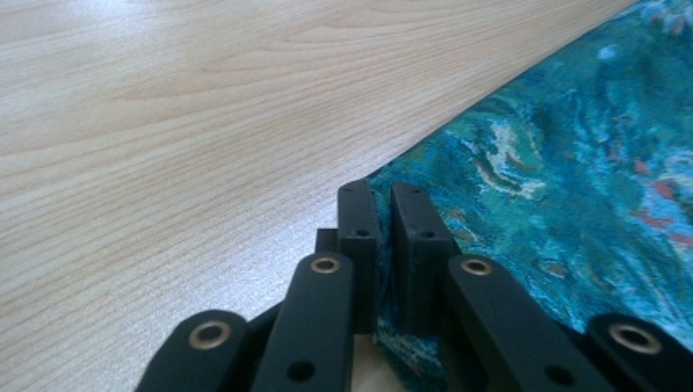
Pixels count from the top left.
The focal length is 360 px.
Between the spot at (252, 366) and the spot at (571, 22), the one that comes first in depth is the spot at (252, 366).
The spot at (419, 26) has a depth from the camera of 0.180 m.
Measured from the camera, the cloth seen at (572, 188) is 0.121 m away.
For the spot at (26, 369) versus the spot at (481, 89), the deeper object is the spot at (481, 89).
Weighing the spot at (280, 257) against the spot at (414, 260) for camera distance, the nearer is the spot at (414, 260).
